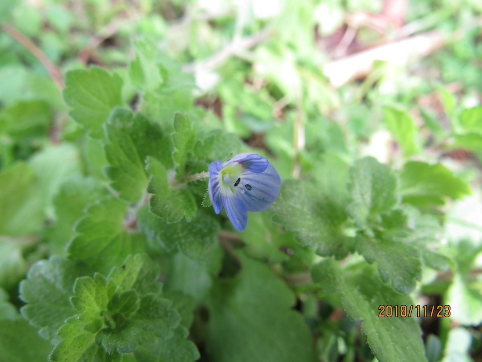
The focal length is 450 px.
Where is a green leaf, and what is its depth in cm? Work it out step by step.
Position in the image: (132, 152)
Opposite edges: (130, 201), (134, 113)
Span in the image = sqrt((134 - 130)^2 + (201 - 113)^2) = 88 px
True span: about 1.3 cm
Distance = focal length * true span / span in the image = 450 * 1.3 / 88 = 6.6 cm
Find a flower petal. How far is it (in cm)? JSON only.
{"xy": [215, 186], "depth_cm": 5.7}
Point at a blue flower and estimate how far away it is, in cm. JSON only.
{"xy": [242, 186], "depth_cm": 6.1}
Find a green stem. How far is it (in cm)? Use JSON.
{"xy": [191, 178], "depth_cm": 6.4}
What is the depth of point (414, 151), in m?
0.094
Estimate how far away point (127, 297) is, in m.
0.062
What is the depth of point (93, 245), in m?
0.070
